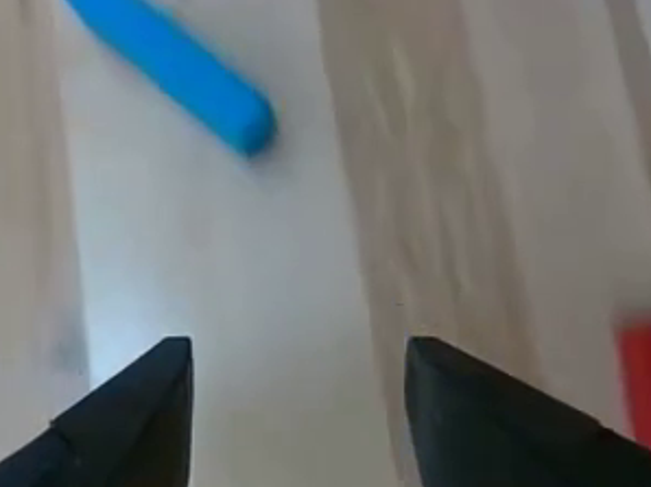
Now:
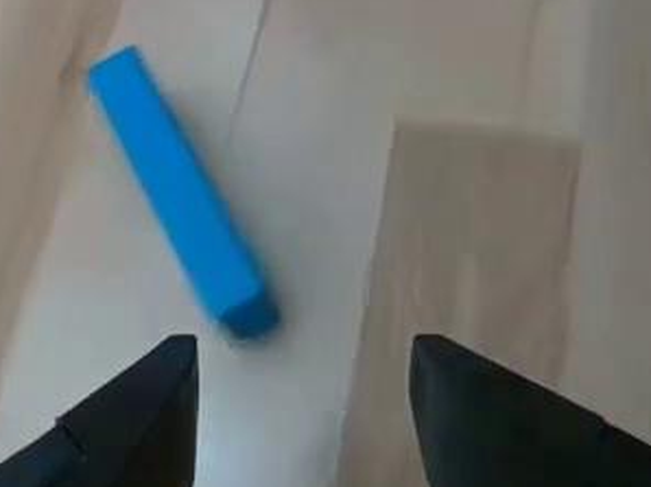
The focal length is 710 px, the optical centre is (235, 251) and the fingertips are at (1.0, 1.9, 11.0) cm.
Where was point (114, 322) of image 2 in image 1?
[151, 184]
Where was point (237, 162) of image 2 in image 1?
[196, 23]
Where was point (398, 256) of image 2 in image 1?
[346, 62]
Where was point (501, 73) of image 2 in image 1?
out of view
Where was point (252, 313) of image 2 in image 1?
[257, 130]
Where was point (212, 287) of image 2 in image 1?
[221, 119]
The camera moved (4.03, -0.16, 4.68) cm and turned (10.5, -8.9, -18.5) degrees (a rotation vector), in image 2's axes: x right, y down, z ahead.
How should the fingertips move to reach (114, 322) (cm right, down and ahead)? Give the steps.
Match in image 1: (151, 184)
Lens distortion: small
With the camera's turn undone = (151, 184) rotated by (-10.5, 8.9, 18.5) degrees = (265, 307)
Shift in x = 265 - 114 = 151 px
Pixels from centre = 265 - 235 = 30 px
Depth = (focal length * move right - pixels from centre * move ahead) / shift = (710 * 4.03 - 30 * 4.68) / 151 = (2861.3 - 140.4) / 151 = 2720.9 / 151 = 18.0 cm
Right of the camera = (x - centre x) * depth / focal length = (114 - 235) * 18.0 / 710 = -3.1 cm
Down from the camera = (y - centre y) * depth / focal length = (322 - 251) * 18.0 / 710 = 1.8 cm
From the fingertips = (right, down, depth) - fingertips = (-3.1, 1.8, 18.0) - (1.0, 1.9, 11.0) = (-4.1, -0.1, 7.0) cm
Between the fingers? no
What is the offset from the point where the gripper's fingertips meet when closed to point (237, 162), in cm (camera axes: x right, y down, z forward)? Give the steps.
Match in image 1: (196, 23)
Lens distortion: small
With the camera's turn undone = (196, 23) rotated by (-10.5, 8.9, 18.5) degrees = (356, 173)
Shift in x = 356 - 237 = 119 px
Pixels from centre = 356 - 235 = 121 px
Depth = (focal length * move right - pixels from centre * move ahead) / shift = (710 * 4.03 - 121 * 4.68) / 119 = (2861.3 - 566.28) / 119 = 2295.02 / 119 = 19.3 cm
Right of the camera = (x - centre x) * depth / focal length = (237 - 235) * 19.3 / 710 = 0.1 cm
Down from the camera = (y - centre y) * depth / focal length = (162 - 251) * 19.3 / 710 = -2.4 cm
From the fingertips = (right, down, depth) - fingertips = (0.1, -2.4, 19.3) - (1.0, 1.9, 11.0) = (-0.9, -4.3, 8.3) cm
Between the fingers? no
